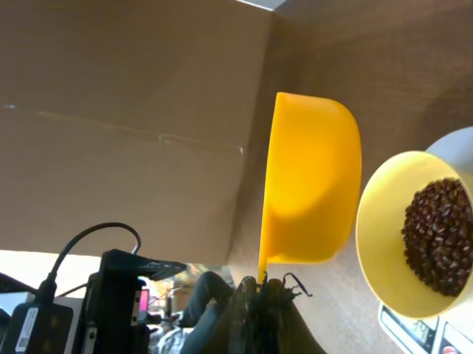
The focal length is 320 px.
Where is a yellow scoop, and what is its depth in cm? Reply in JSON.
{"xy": [314, 153], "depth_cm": 9.5}
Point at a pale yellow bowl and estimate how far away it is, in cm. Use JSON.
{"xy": [413, 167], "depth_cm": 25.5}
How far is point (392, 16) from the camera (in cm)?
40.7
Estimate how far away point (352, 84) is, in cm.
47.7
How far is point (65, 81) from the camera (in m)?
0.814
